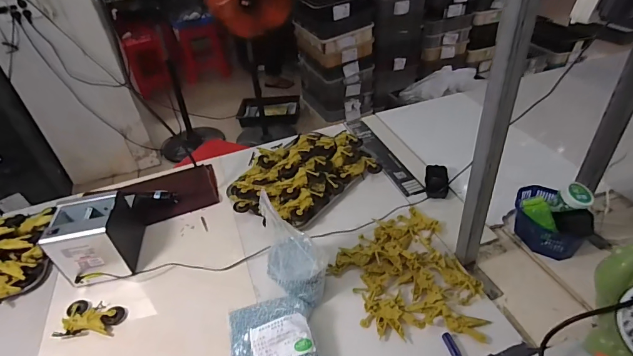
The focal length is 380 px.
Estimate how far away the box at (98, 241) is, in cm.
81.6
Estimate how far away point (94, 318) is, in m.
0.720
